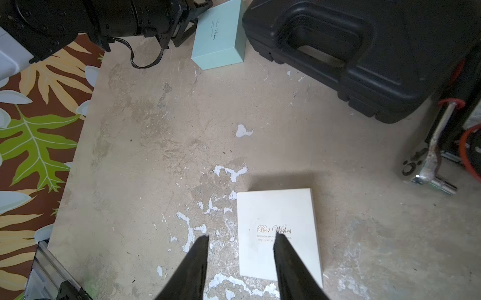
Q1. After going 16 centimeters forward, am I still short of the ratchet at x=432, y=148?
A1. No.

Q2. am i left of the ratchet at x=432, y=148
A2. Yes.

